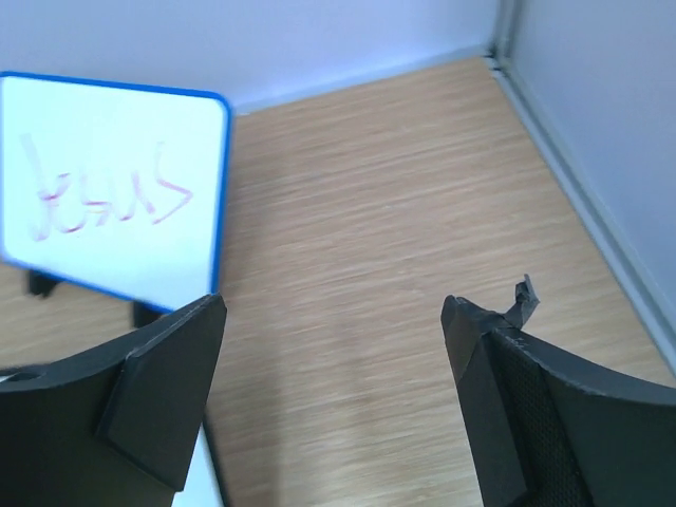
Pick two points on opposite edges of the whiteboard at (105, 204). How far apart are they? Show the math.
Actual span ≈ 20.5 cm
Opposite edges: (98, 290), (117, 84)
Apparent span = √((117 - 98)² + (290 - 84)²) = 207 px
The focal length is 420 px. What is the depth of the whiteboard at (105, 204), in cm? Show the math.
Distance = focal length × actual span / apparent span = 420 × 20.5 / 207 = 41.6 cm
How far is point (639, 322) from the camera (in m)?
0.351
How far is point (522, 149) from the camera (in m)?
0.457
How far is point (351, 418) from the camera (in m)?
0.348
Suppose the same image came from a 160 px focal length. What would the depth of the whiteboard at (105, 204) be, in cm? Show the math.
Distance = focal length × actual span / apparent span = 160 × 20.5 / 207 = 15.8 cm
